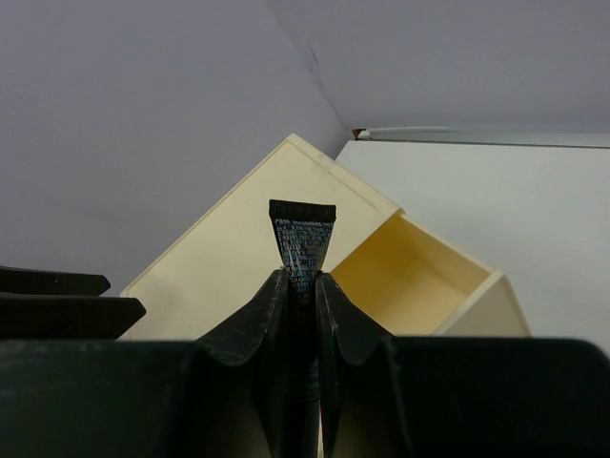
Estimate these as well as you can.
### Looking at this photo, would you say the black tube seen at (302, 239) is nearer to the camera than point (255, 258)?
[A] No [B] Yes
B

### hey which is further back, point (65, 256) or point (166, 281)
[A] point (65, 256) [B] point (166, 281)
A

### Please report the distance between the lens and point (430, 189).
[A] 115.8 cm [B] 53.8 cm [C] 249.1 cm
B

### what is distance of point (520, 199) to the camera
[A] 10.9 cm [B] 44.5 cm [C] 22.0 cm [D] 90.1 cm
B

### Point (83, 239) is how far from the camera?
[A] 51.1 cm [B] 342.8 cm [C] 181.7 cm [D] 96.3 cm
A

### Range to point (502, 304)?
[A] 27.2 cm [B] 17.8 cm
B

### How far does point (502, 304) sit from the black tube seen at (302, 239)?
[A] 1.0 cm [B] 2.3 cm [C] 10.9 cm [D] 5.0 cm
C

